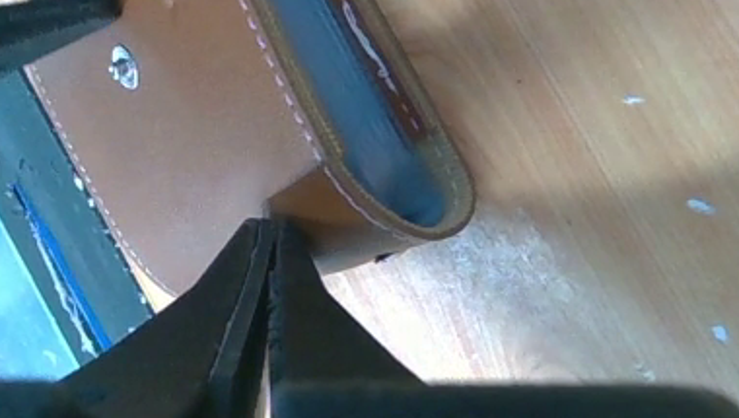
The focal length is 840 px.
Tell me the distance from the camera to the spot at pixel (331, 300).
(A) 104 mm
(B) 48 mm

A

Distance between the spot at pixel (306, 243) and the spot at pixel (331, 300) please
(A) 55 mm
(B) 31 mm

B

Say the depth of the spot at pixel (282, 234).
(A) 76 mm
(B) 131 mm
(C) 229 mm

B

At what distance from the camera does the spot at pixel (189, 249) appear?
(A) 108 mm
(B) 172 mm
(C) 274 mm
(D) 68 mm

B

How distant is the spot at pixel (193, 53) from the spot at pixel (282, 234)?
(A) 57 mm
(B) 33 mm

B

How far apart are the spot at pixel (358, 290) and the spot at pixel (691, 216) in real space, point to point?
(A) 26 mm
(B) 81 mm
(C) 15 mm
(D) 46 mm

B

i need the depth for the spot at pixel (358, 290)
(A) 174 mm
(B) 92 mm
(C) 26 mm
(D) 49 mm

A

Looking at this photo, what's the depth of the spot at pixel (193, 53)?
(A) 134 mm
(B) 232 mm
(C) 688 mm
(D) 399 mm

A

